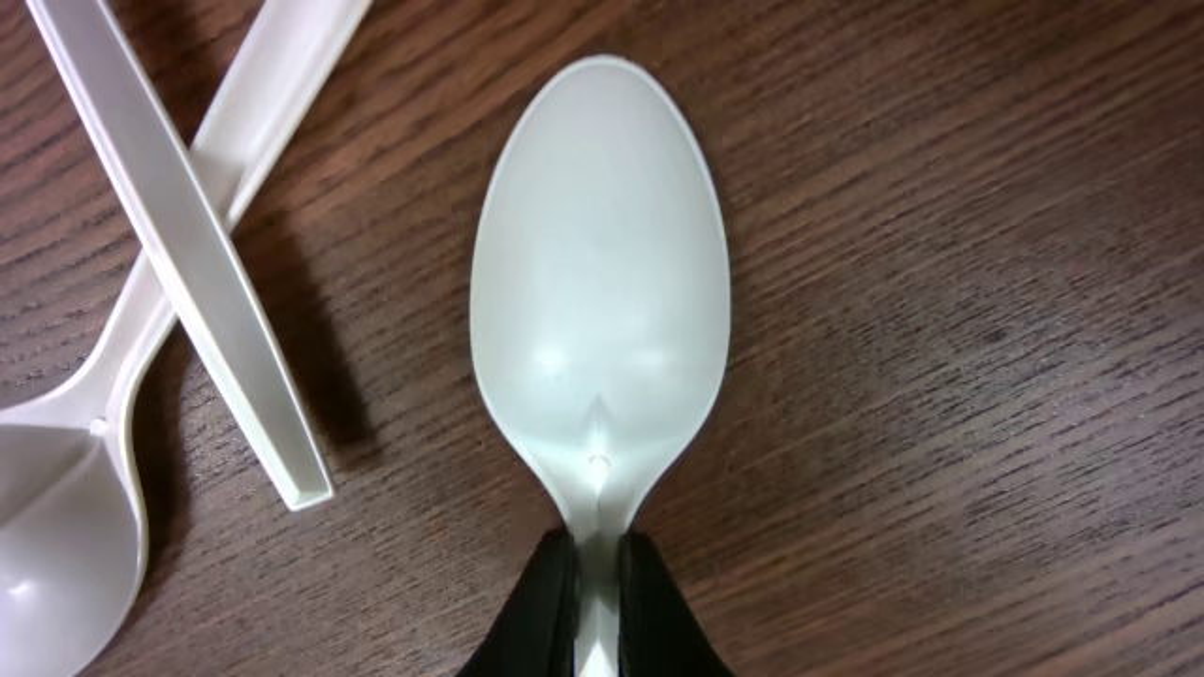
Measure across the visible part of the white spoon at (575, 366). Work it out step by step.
Physical span ≈ 3.7 cm
Endpoints: (475, 366), (723, 366)
Span in the image = 723 - 475 = 248 px
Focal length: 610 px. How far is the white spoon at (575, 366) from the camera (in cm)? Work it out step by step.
Depth = focal length · physical span / span in the image = 610 · 3.7 / 248 = 9.1 cm
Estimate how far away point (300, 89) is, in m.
0.084
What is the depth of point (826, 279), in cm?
9.0
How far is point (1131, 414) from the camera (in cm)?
9.3
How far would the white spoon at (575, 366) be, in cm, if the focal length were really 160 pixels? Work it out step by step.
Depth = focal length · physical span / span in the image = 160 · 3.7 / 248 = 2.4 cm
